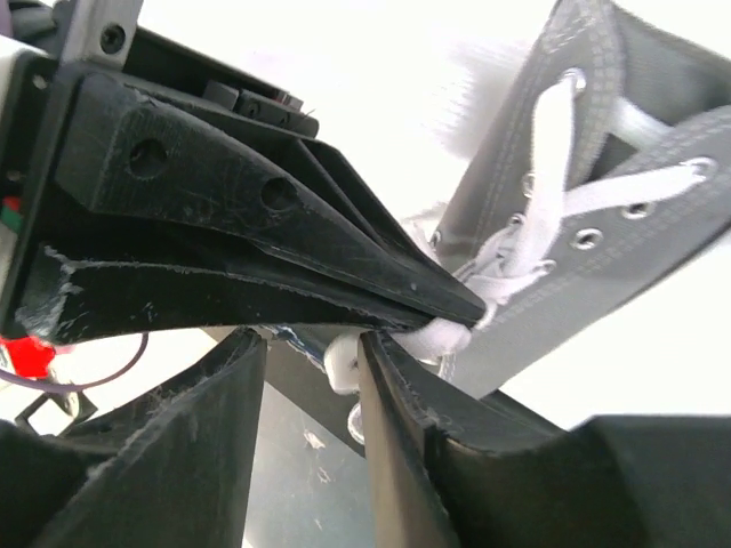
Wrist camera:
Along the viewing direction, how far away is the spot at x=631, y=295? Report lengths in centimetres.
about 18 cm

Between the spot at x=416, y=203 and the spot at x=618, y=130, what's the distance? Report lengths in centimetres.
about 12 cm

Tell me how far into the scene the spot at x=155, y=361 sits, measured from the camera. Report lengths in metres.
about 0.58 m

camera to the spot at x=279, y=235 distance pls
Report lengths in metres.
about 0.12 m

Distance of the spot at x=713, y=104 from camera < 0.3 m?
yep

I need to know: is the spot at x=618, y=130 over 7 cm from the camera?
yep

